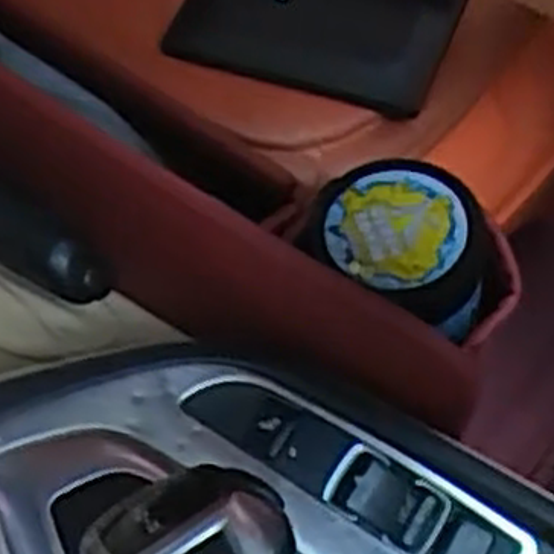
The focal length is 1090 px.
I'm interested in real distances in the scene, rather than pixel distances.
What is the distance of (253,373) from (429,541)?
0.275 feet

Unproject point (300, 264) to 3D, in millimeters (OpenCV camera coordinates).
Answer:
(8, -5, 377)

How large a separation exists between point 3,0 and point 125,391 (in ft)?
0.617

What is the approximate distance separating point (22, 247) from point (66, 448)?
0.292ft

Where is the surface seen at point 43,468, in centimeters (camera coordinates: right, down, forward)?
(-8.4, 6.9, 39.0)

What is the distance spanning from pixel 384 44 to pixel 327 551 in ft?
0.929

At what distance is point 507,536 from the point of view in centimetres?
37.7

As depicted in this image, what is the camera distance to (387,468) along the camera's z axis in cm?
39.0

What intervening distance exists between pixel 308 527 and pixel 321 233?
0.105 meters

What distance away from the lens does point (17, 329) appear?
1.538 feet

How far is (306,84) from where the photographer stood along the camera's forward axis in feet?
1.754

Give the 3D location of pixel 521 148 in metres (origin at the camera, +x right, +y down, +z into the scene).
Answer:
(0.129, -0.069, 0.591)

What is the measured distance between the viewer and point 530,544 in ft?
1.231

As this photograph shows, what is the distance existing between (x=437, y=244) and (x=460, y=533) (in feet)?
0.324

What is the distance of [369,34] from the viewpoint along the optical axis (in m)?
0.567

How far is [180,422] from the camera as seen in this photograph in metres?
0.393

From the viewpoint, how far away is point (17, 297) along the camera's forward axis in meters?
0.473

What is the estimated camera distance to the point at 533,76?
1.931 feet
